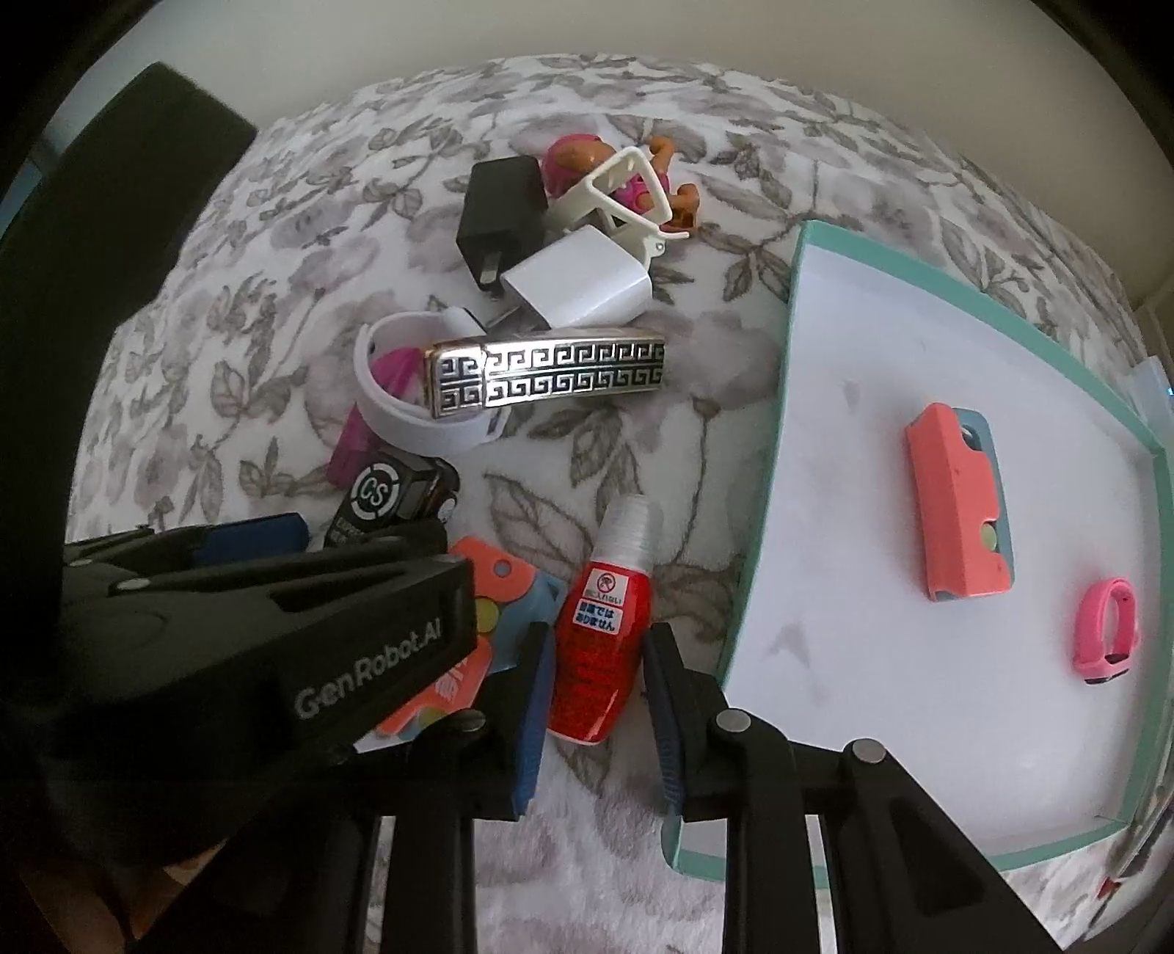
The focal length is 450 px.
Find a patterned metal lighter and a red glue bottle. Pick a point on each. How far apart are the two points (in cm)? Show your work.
Patterned metal lighter: at (475, 372), depth ≈ 12.0 cm
Red glue bottle: at (605, 614), depth ≈ 12.1 cm
Offset across the image ≈ 7.7 cm
Depth offset = 12.1 - 12.0 = 0.1 cm
Straight-line distance = √(offset across the image² + depth offset²) = √(7.7² + 0.1²) = 7.7 cm
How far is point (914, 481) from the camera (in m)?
0.137
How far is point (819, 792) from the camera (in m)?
0.061
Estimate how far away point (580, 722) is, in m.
0.117
